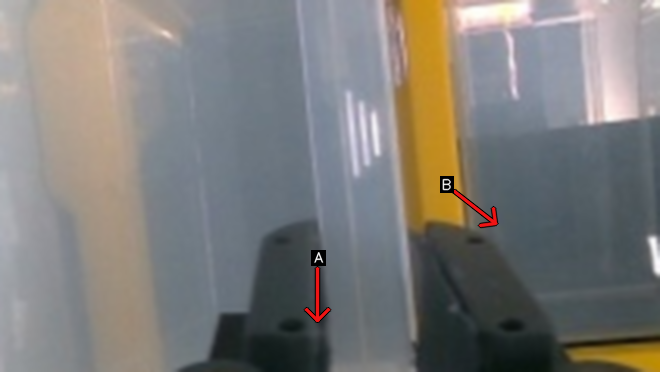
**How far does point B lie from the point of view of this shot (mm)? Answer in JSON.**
{"answer_mm": 197}

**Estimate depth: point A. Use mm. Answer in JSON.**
{"answer_mm": 79}

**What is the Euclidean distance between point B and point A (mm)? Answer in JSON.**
{"answer_mm": 128}

